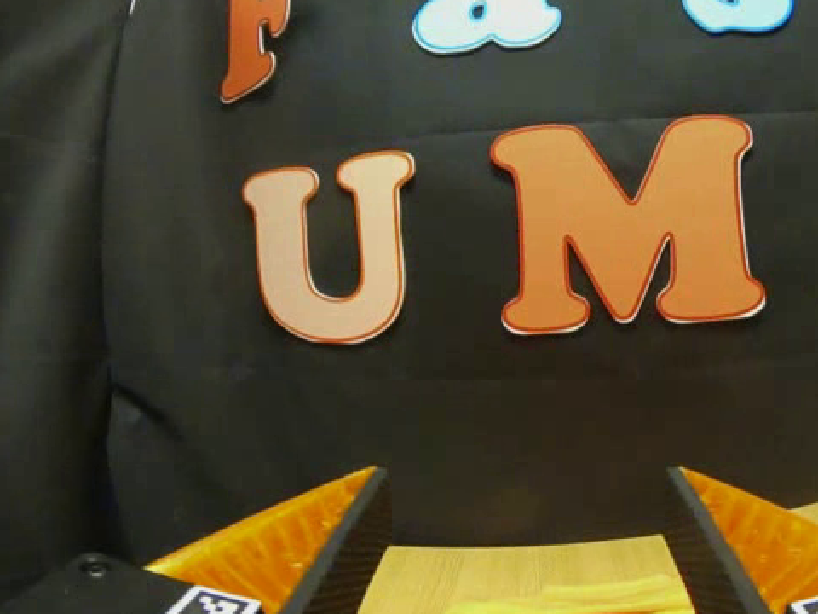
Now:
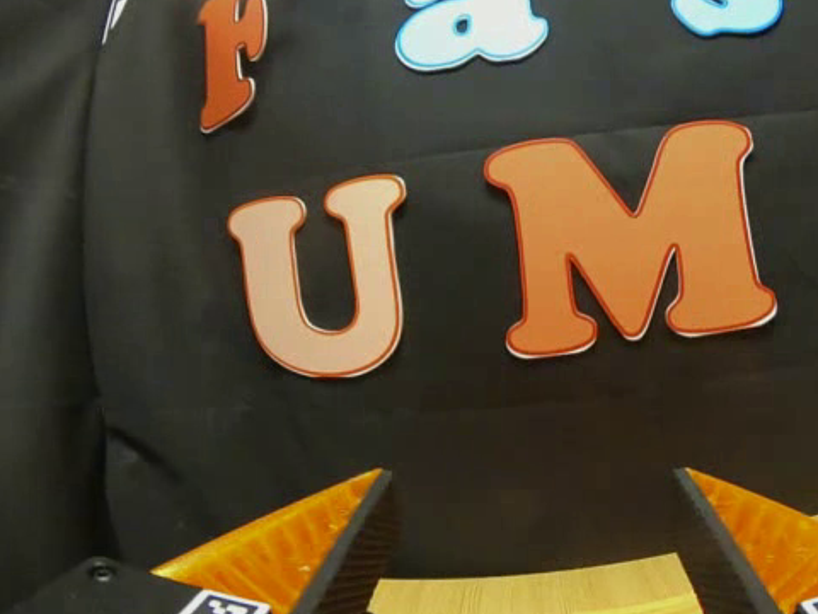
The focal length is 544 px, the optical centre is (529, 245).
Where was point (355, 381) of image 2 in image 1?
[355, 347]
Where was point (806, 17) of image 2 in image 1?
[816, 20]
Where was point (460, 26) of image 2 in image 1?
[477, 11]
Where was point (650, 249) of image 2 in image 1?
[645, 237]
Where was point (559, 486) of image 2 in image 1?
[543, 461]
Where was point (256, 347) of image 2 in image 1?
[263, 311]
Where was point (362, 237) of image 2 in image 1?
[370, 211]
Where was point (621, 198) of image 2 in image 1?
[620, 186]
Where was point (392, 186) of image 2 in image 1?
[402, 163]
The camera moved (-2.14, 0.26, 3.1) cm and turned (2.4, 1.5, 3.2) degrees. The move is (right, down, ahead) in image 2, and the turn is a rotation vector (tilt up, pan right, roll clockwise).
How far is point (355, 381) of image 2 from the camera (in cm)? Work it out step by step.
Same point in image 1: (355, 347)
Lens distortion: too large to triangulate
Estimated depth ≈ 74.9 cm
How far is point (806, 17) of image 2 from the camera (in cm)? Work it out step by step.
Same point in image 1: (816, 20)
Lens distortion: too large to triangulate
Estimated depth ≈ 74.3 cm
